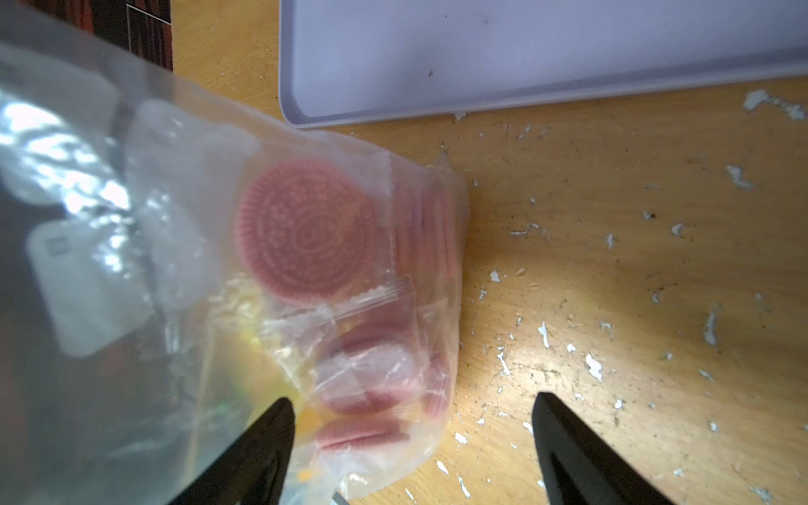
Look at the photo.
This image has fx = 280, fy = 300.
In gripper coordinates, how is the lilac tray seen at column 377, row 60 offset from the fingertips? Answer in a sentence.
Head 1.0 inches to the left, 4.4 inches up and 6.7 inches forward.
